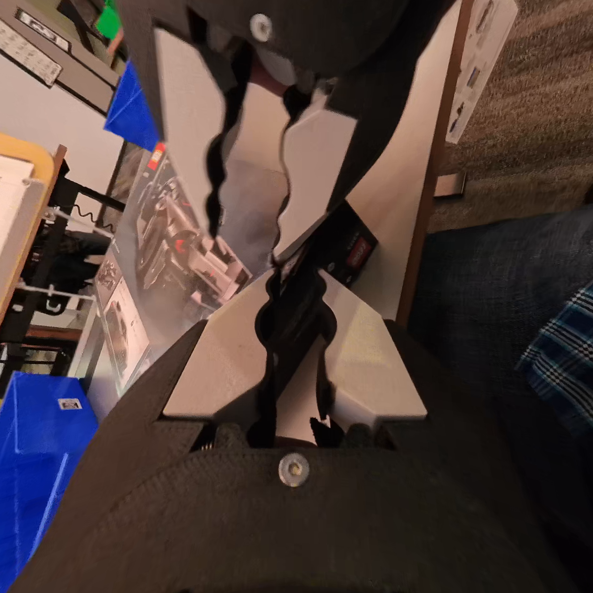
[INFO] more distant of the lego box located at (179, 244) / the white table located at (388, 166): the lego box
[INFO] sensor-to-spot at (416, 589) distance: 36 millimetres
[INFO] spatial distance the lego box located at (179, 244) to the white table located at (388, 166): 210 millimetres
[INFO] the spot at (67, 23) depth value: 4956 millimetres
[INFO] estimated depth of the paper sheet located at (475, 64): 609 millimetres
